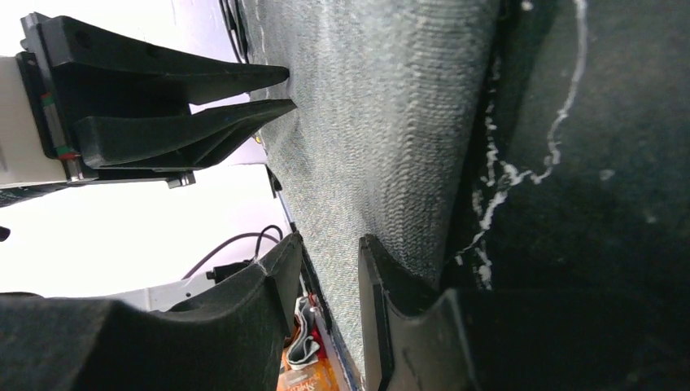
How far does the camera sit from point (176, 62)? 7.6 inches
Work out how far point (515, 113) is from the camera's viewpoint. 2.3 inches
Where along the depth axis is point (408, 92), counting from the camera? 2.9 inches
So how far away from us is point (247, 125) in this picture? 9.3 inches
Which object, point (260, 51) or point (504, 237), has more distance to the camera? point (260, 51)
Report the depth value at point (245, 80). 8.8 inches
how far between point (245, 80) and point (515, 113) 7.8 inches
